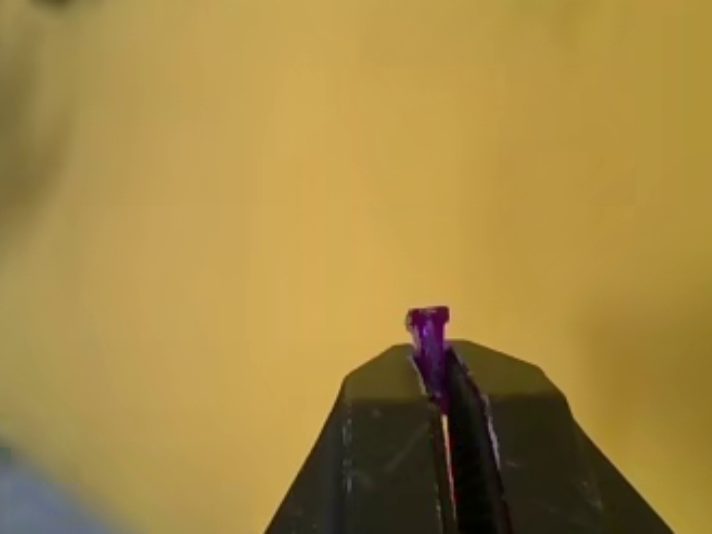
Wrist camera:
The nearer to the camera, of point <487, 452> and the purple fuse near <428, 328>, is point <487, 452>.
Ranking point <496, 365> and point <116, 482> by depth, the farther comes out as point <116, 482>.
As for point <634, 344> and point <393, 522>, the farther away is point <634, 344>.
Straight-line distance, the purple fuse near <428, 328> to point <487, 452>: 2.8 cm.
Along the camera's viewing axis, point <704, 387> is 10.4 cm out.
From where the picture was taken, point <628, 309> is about 11.2 cm away.
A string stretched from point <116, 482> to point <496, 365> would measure 14.5 cm.
